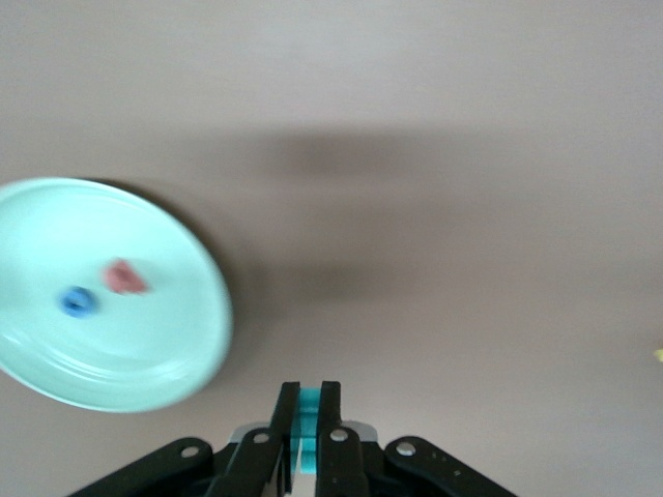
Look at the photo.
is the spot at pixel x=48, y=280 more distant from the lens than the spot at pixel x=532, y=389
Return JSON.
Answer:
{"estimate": false}
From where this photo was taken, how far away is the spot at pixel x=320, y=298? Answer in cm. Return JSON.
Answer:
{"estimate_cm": 32.8}
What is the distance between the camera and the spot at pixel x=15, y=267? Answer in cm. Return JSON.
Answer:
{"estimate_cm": 30.2}
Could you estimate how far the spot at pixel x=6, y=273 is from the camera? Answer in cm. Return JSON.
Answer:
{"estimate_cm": 30.2}
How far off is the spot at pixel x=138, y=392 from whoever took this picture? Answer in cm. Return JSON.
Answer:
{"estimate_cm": 33.9}
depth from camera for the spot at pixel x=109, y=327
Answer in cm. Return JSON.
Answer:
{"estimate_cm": 32.9}
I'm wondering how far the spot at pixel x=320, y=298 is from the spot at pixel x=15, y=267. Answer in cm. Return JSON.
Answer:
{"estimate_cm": 23.4}
